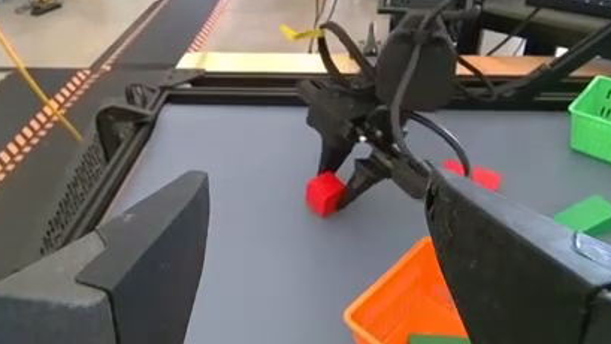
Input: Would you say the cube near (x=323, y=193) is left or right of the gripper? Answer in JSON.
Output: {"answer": "right"}
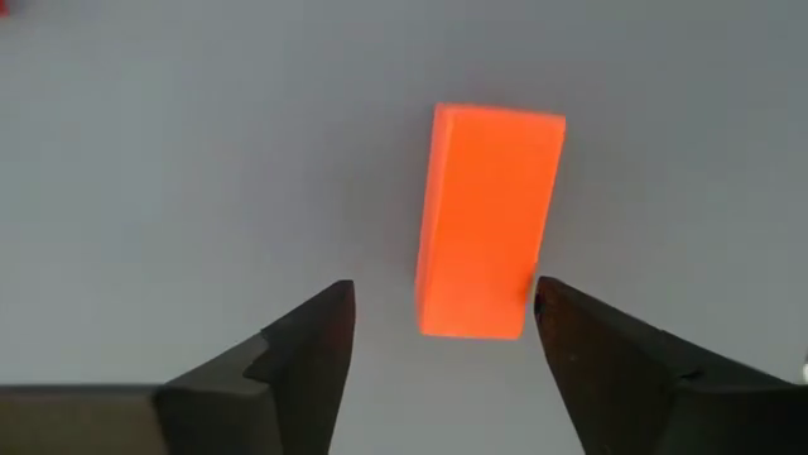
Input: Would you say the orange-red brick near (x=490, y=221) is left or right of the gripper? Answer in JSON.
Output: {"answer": "right"}
